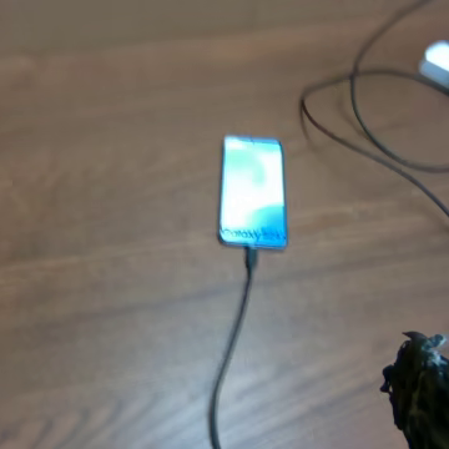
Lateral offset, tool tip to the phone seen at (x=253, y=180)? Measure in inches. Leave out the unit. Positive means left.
-3.8
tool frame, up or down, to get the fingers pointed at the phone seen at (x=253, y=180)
down
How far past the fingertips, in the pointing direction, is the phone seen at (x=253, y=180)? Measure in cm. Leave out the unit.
39.4
